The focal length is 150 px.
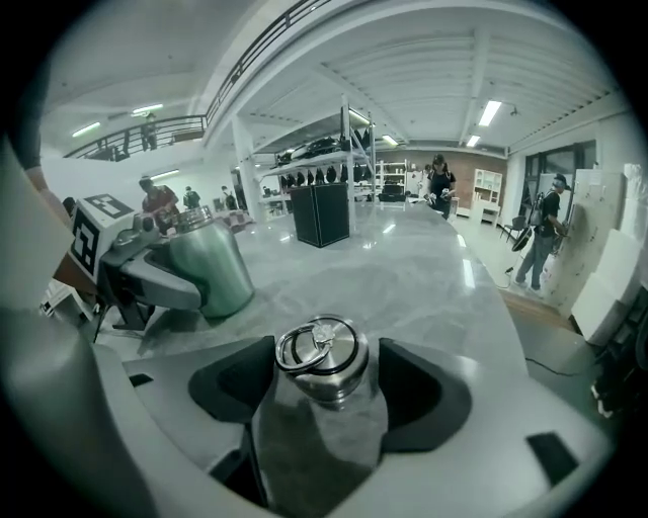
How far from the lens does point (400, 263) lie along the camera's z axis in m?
0.228

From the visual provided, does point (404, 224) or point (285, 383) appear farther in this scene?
point (404, 224)

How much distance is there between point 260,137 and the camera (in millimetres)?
3489

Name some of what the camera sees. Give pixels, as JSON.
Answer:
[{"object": "lid", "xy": [322, 359]}]

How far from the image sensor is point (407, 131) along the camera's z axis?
11.484 ft

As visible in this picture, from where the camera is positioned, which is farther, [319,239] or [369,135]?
[369,135]

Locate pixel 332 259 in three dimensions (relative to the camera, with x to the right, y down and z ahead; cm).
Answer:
(1.4, -0.8, 25.9)

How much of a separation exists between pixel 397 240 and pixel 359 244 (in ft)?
0.287

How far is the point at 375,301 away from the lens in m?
0.162

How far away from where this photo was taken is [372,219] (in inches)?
20.18

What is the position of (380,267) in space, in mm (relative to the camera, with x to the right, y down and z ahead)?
(83, 5, 222)

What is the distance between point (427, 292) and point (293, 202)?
0.958 ft

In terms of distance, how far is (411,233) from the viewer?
350 mm

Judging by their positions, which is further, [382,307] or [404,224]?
[404,224]

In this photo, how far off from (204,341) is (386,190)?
3.141m

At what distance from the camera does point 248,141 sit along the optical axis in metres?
2.145

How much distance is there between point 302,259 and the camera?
0.270 m

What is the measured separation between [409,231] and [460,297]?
0.259 metres
